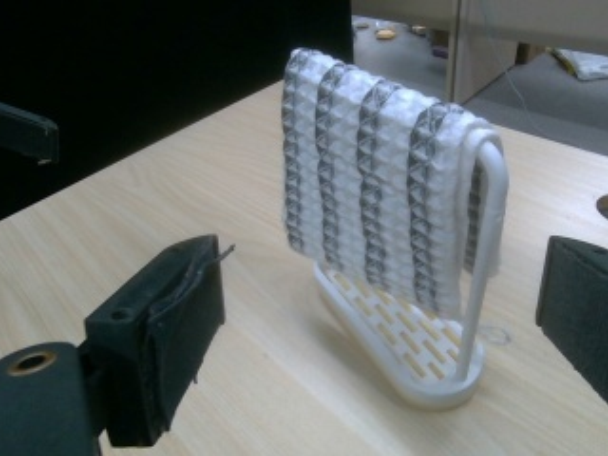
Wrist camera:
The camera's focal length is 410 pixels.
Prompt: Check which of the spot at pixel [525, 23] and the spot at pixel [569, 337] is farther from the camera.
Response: The spot at pixel [525, 23].

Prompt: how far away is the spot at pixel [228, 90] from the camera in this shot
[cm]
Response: 138.3 cm.

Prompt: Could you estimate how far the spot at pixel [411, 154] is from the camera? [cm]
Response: 17.8 cm.

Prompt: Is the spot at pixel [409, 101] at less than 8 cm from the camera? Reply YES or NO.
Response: NO.

